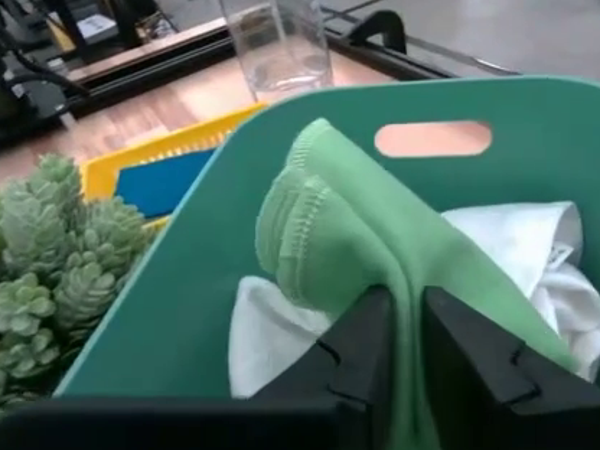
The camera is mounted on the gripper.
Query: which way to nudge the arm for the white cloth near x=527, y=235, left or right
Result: Right.
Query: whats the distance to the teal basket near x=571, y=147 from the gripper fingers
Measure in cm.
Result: 15.2 centimetres.
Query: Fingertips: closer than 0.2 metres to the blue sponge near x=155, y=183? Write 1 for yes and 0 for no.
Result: 0
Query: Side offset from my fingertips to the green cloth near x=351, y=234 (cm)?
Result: Left 1.3 centimetres.
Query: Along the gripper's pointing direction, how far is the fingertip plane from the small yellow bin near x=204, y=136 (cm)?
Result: 27.9 centimetres.
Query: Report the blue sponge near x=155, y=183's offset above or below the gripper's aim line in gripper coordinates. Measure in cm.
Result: Down 3.2 centimetres.
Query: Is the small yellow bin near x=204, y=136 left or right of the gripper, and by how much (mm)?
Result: Left 138 millimetres.
